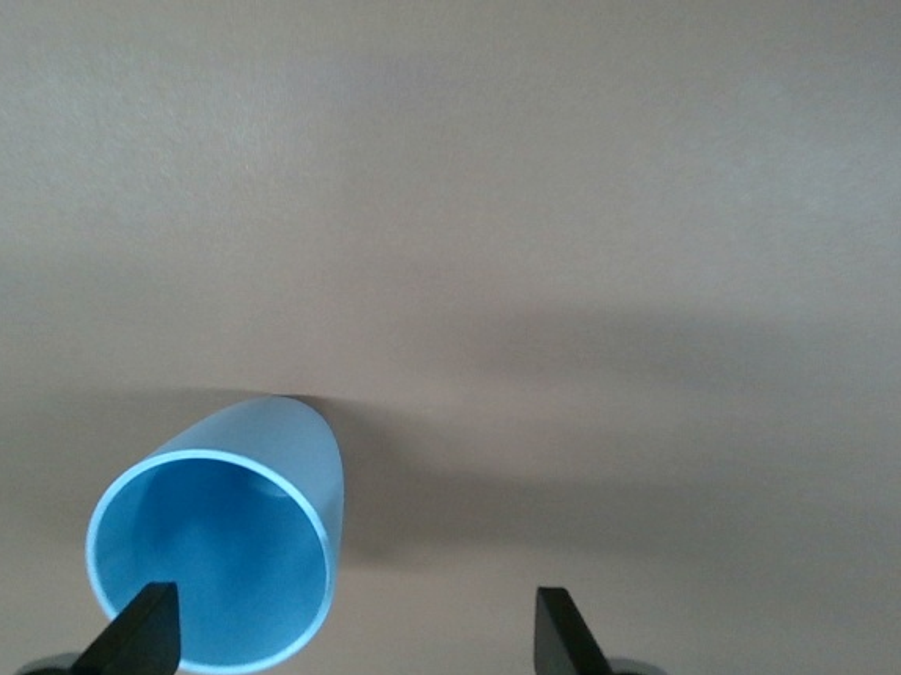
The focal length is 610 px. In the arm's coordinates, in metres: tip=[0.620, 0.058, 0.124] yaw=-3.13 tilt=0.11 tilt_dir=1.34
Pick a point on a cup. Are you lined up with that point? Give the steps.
Cup: pixel (229, 514)
Going straight down, the gripper lands at: (383, 445)
Offset right in the picture ≈ -0.067 m
Offset up in the picture ≈ -0.022 m
Picture right, in the arm's axes = (cos(yaw), sin(yaw)) = (cos(-3.13), sin(-3.13)) = (-1.000, -0.012)
Picture up, in the arm's axes = (-sin(yaw), cos(yaw)) = (0.012, -1.000)
Move = offset right × picture right + offset up × picture up = -0.067 × (-1.000, -0.012) + (-0.022) × (0.012, -1.000) = (0.067, 0.023) m
New position = tip + move = (0.620, 0.058) + (0.067, 0.023) = (0.687, 0.081) m
Distance to move = √(0.067² + 0.023²) = 0.071 m
Lined up (within 0.02 m)? 0.071 ≥ 0.02, so no
